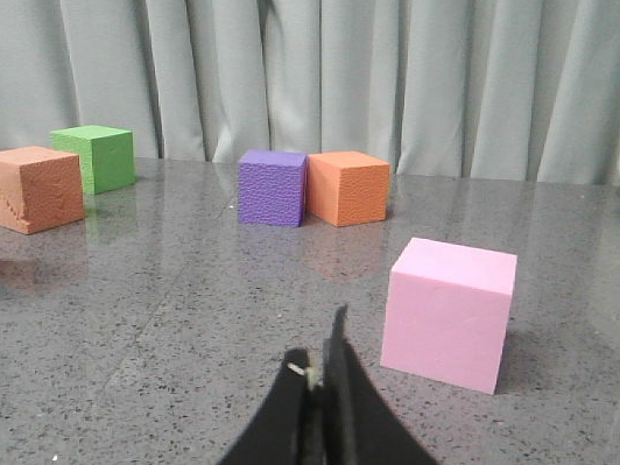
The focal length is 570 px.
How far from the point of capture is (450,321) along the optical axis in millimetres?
301

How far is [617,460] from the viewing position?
262 millimetres

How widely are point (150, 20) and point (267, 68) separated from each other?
0.156 meters

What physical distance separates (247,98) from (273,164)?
0.850ft

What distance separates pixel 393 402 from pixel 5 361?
20.9cm

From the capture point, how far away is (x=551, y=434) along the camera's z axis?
0.910 ft

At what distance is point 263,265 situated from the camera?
0.457 metres

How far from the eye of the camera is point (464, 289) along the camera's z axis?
0.961 ft

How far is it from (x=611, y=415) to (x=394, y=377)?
0.359 ft

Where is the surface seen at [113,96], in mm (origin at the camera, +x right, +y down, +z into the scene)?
(-259, -180, 761)

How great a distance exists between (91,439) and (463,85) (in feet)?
2.063

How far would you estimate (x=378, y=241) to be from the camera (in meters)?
0.520

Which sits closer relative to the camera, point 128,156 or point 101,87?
point 128,156

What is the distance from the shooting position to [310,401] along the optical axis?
0.094 meters

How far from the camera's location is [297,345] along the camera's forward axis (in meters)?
0.342

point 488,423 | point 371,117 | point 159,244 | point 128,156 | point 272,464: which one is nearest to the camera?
point 272,464

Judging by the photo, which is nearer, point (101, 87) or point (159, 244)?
point (159, 244)

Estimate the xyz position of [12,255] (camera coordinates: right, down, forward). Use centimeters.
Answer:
(-23.1, 1.8, 44.9)

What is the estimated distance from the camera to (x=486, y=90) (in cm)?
73.9

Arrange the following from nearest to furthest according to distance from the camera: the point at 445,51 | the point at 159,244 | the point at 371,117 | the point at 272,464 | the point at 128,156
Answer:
the point at 272,464
the point at 159,244
the point at 128,156
the point at 445,51
the point at 371,117

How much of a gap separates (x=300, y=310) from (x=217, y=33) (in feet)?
1.573

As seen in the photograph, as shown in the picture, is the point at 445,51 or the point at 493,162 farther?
the point at 493,162

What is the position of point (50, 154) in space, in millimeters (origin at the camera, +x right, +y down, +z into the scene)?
(-231, -70, 515)
